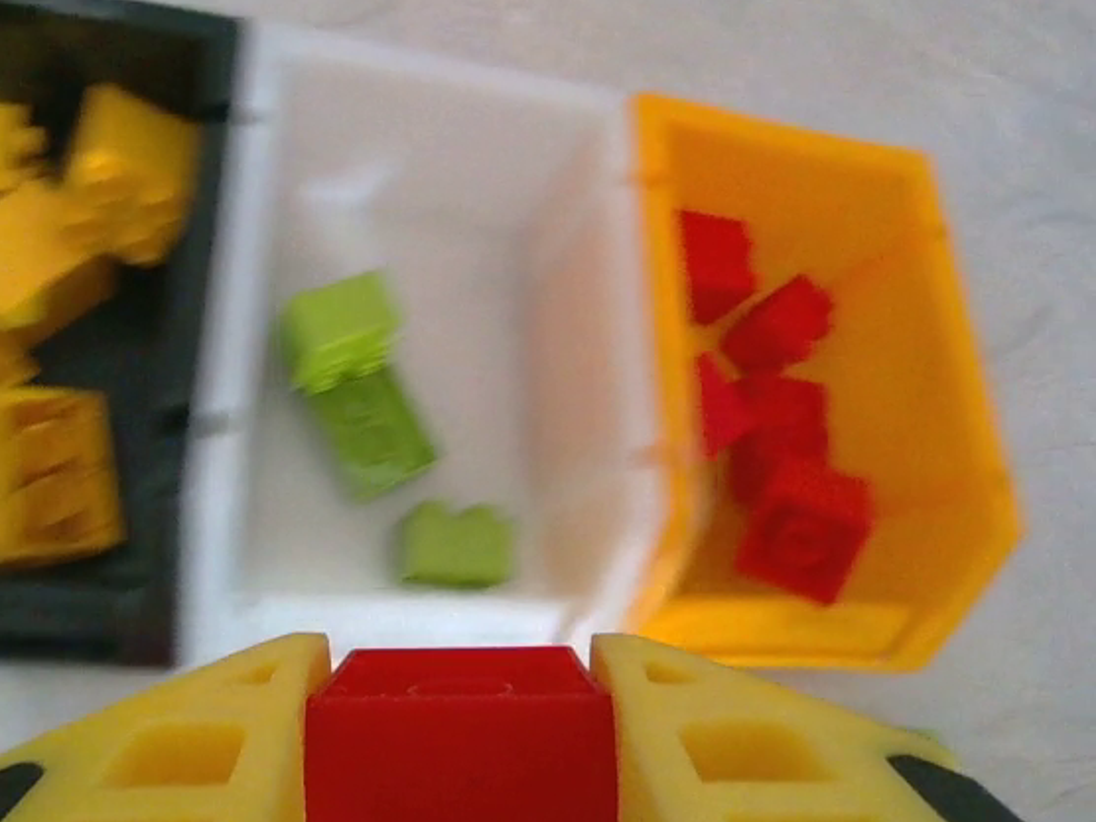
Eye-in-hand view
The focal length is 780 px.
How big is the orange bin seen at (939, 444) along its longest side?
Roughly 7.1 inches.
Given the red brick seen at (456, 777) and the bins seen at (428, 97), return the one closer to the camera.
The red brick.
